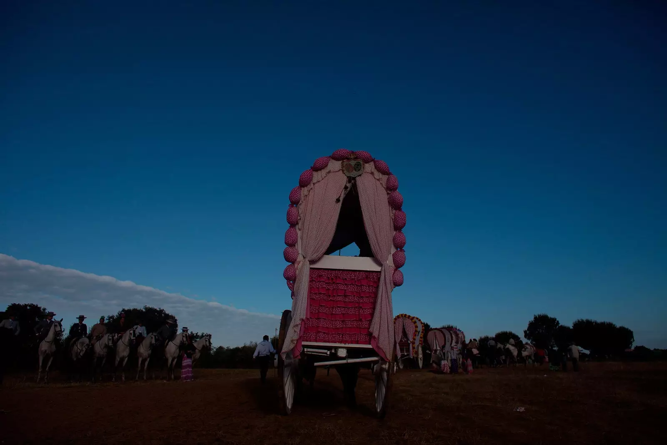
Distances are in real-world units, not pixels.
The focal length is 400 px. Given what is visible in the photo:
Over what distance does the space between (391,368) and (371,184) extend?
3609 mm

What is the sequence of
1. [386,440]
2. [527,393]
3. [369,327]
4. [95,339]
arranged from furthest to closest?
[95,339], [527,393], [369,327], [386,440]

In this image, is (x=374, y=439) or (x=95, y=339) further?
(x=95, y=339)

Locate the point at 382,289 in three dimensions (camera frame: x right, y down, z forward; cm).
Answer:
(93, 127, 751)

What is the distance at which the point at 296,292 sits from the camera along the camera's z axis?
24.6ft

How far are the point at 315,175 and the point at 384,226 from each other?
1.76m

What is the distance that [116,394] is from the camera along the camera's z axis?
38.4 feet

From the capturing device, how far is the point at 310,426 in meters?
7.14

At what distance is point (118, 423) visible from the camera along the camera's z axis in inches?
306

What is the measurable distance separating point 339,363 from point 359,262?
6.35 feet

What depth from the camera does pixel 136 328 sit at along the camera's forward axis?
18.0 m

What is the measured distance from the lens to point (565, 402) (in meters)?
9.76

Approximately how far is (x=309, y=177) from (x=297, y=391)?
520 centimetres

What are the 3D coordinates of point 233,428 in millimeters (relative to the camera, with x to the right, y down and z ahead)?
(-1828, 3760, 7262)

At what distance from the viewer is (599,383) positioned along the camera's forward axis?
13.1 metres

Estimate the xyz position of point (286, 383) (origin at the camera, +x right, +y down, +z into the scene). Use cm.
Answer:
(-91, 309, 760)

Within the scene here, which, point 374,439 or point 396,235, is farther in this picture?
point 396,235

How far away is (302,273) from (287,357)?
5.10 ft

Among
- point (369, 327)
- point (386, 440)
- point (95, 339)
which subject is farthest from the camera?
point (95, 339)

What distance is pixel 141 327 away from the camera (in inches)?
742

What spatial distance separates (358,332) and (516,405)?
4.94 metres

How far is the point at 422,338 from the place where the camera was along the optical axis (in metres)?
26.5

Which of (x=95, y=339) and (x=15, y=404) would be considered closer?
(x=15, y=404)
